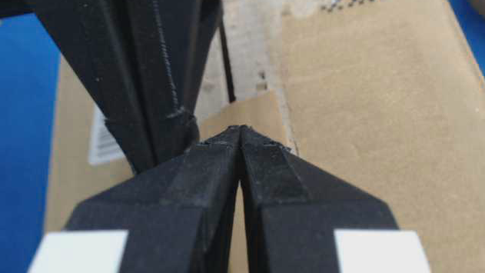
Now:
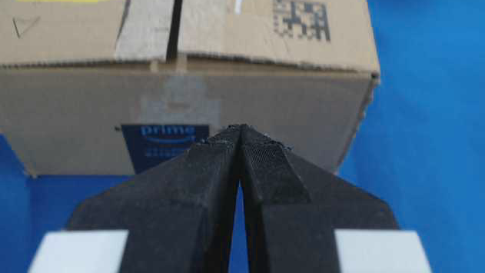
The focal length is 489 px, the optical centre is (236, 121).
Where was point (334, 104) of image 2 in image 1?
out of view
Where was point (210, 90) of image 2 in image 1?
out of view
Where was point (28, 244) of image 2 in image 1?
out of view
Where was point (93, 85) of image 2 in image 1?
out of view
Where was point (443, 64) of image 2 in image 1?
out of view
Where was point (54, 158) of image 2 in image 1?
out of view
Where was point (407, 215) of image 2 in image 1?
out of view
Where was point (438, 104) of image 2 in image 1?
out of view
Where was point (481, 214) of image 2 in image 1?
out of view
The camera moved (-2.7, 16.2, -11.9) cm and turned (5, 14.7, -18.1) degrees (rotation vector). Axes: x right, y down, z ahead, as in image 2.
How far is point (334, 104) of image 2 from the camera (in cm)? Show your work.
Same point in image 1: out of view, so can't triangulate
Estimated depth ≈ 24.9 cm
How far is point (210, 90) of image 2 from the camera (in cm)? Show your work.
Same point in image 1: out of view, so can't triangulate
Estimated depth ≈ 23.8 cm
